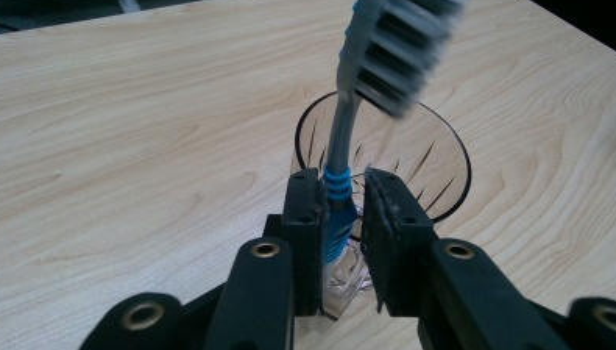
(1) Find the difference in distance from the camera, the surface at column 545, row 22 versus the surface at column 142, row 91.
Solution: 18.4 cm
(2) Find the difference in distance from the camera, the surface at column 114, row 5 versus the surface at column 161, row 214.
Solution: 119.2 cm
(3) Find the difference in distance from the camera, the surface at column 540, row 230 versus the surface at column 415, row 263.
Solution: 18.0 cm
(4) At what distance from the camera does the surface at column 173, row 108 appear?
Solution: 27.8 cm
